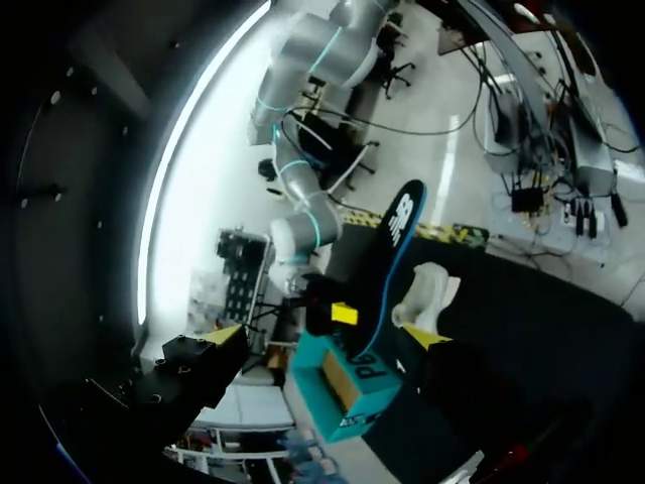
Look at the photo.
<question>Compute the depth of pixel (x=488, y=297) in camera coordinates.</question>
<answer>It's about 0.358 m away.</answer>
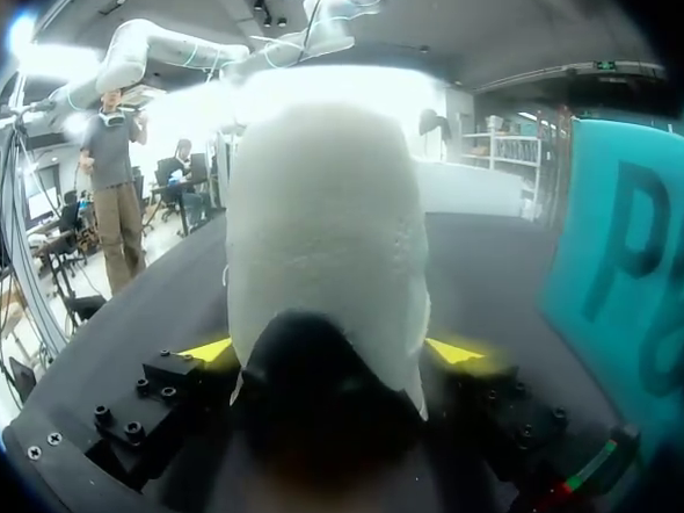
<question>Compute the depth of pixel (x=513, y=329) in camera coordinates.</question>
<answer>It's about 0.140 m away.</answer>
